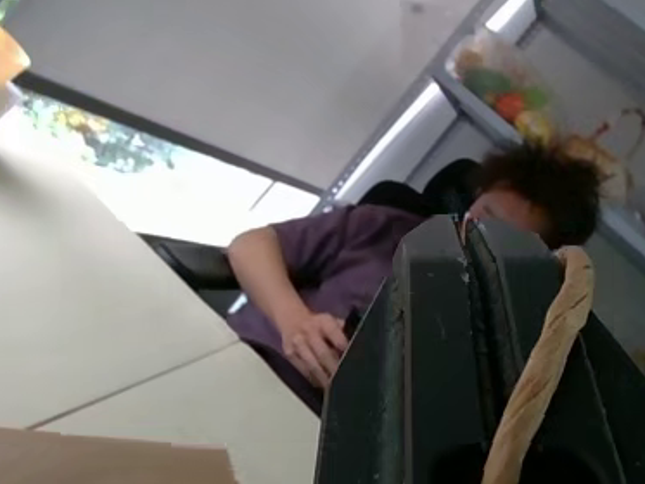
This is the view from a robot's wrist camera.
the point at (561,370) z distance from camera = 6.2 centimetres.
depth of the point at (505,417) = 6.0 centimetres.
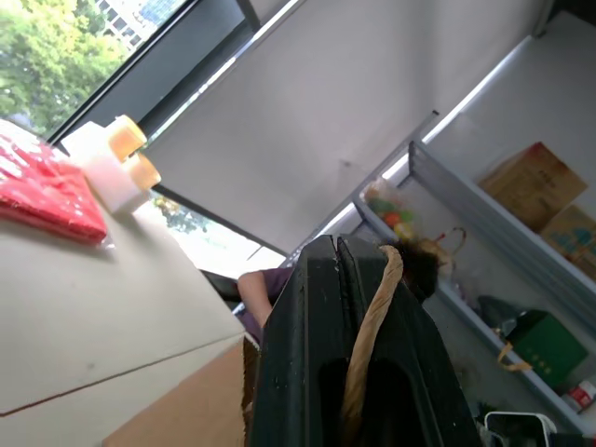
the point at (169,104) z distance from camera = 102.9 centimetres.
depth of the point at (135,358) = 39.6 centimetres.
